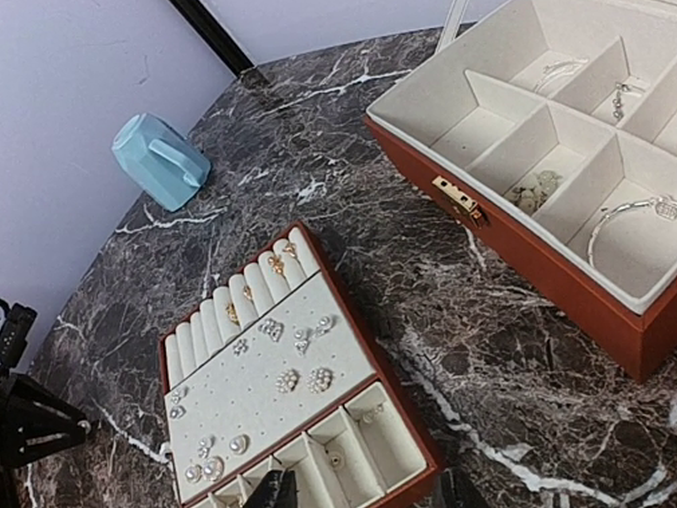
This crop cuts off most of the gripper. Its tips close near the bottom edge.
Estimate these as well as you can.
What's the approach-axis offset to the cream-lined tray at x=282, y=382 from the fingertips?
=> 13.2 centimetres
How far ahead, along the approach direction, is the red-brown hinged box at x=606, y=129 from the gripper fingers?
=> 16.1 centimetres
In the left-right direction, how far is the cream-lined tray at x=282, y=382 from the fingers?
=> left 4.6 centimetres
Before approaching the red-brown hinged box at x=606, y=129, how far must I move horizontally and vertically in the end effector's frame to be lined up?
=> right 12.9 centimetres; up 5.6 centimetres
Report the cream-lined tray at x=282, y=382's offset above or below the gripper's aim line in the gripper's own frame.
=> down 8.3 centimetres
